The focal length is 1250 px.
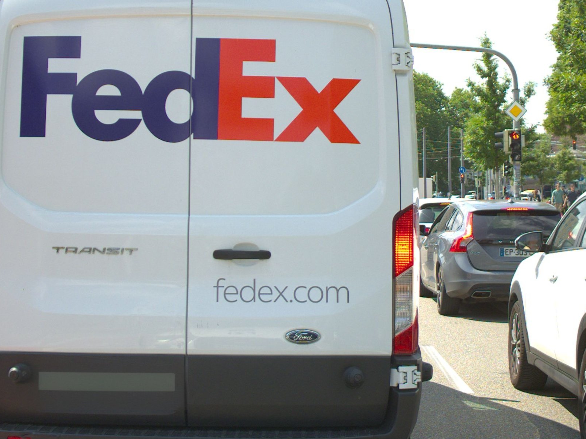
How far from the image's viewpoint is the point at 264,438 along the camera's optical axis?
16.8ft

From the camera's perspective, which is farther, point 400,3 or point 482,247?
point 482,247

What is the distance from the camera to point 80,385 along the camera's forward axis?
523 centimetres

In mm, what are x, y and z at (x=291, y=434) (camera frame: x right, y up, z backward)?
(-5, -873, -5119)

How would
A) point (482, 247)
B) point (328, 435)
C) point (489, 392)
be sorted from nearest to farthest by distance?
point (328, 435) < point (489, 392) < point (482, 247)

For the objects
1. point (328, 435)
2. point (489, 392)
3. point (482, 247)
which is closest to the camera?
point (328, 435)

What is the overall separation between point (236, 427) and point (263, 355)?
31cm

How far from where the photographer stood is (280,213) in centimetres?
522

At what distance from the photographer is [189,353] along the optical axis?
5.12m

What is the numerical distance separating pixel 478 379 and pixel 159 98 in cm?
592

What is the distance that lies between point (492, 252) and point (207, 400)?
10390 millimetres

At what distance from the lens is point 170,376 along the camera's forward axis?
5.12 metres

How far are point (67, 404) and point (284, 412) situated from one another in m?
0.89

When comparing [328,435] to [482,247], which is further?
[482,247]

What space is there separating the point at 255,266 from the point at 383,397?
0.76m

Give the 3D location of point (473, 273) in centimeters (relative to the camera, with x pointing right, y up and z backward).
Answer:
(217, -65, -1512)

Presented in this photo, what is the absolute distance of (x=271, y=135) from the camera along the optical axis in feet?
17.1

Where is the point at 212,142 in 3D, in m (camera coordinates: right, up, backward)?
(-0.33, 0.32, -5.17)

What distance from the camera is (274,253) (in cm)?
513

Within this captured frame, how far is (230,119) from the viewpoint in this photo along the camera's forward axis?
522cm

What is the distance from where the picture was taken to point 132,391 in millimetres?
5157

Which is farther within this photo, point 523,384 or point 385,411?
point 523,384

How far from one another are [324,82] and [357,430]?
1434 mm
